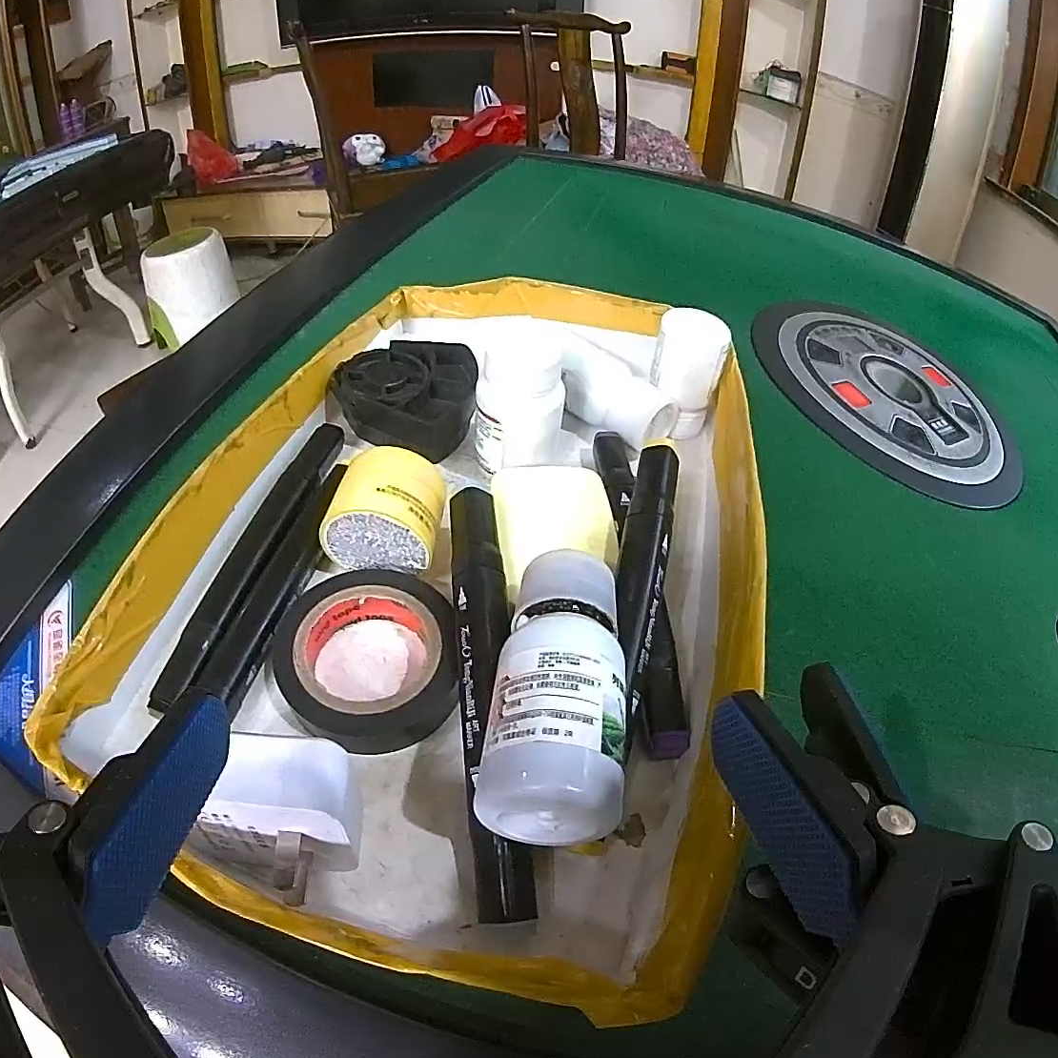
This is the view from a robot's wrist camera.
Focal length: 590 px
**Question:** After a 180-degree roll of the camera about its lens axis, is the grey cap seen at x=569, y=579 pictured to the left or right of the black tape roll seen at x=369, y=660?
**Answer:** Left.

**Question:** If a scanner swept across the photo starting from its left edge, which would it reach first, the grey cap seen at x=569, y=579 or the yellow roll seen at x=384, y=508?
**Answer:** The yellow roll.

